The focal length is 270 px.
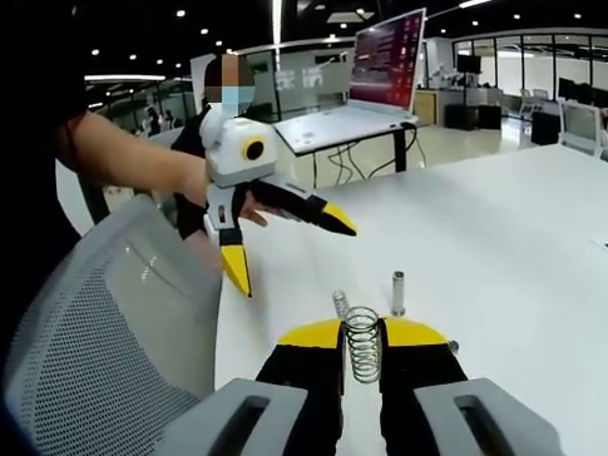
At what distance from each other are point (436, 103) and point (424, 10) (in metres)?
4.89

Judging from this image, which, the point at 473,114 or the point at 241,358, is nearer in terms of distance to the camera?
the point at 241,358

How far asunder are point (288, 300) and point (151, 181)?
0.781ft

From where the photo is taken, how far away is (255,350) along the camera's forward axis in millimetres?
269

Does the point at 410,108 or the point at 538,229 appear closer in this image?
the point at 538,229

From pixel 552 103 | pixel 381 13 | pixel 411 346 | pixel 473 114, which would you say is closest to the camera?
pixel 411 346

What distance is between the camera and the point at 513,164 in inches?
22.15

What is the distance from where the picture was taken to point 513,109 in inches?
155.82

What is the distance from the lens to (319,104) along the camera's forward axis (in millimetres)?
5110

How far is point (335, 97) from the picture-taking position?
199.57 inches

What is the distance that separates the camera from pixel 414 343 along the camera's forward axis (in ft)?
0.27

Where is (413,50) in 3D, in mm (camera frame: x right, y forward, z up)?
(201, 406, 350)

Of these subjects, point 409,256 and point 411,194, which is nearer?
point 409,256

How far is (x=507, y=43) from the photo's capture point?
10.960 feet

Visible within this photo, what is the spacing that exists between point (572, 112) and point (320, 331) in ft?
8.65

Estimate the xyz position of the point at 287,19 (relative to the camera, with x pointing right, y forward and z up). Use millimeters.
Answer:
(-518, 3951, 3925)

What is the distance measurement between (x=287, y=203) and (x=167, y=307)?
0.637 feet

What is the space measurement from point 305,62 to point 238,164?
18.642ft

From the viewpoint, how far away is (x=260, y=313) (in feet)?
1.04

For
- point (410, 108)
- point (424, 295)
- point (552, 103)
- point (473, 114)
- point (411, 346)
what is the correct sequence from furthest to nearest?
point (473, 114)
point (552, 103)
point (410, 108)
point (424, 295)
point (411, 346)

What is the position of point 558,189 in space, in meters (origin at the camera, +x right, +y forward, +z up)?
(0.576, 0.397, 0.075)

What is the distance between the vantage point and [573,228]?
0.927ft

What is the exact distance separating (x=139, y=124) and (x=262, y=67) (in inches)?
115.25
